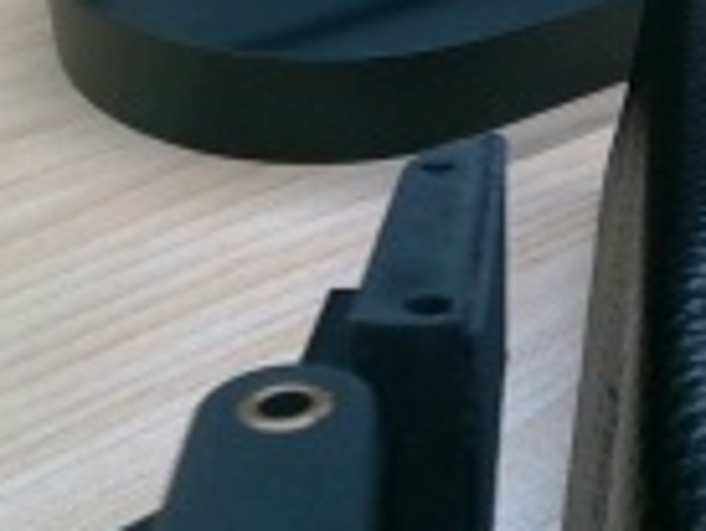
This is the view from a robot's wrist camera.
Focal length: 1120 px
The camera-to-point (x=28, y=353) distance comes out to 235 millimeters.
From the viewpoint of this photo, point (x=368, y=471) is 67 millimeters away.
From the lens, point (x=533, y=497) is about 204 millimeters away.
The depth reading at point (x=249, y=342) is 236 millimeters.
